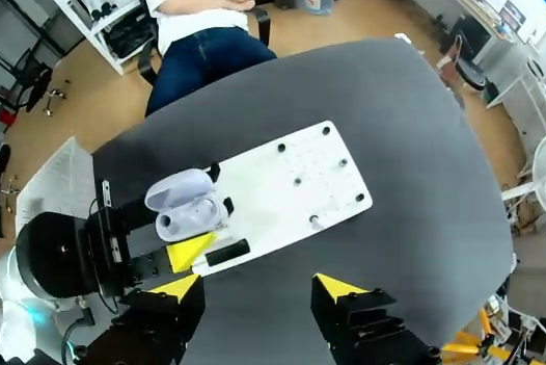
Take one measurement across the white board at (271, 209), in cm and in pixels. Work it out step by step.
True size ≈ 15.6 cm
Opposite edges: (248, 152), (287, 245)
Size in the image = √((287 − 248)² + (245 − 152)²) = 101 px
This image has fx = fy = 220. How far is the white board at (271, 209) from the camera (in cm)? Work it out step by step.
Distance = focal length × true size / size in the image = 220 × 15.6 / 101 = 34.0 cm
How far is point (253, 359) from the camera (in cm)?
28.8
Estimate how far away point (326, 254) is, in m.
0.312
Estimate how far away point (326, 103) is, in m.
0.359
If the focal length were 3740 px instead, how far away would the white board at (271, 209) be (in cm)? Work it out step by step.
Distance = focal length × true size / size in the image = 3740 × 15.6 / 101 = 577.7 cm
